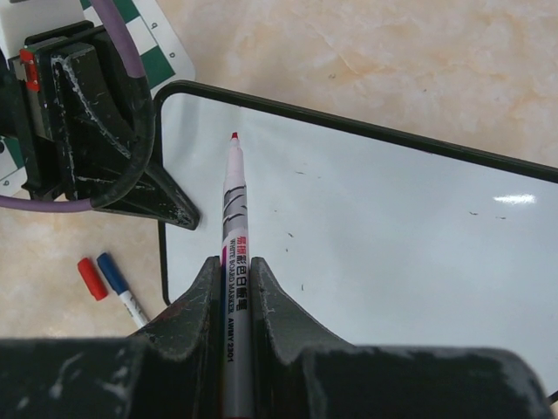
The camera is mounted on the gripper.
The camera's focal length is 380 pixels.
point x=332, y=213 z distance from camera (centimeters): 22
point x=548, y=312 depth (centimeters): 23
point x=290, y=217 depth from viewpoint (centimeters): 23
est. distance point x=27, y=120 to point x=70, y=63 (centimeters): 4
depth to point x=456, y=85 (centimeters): 37
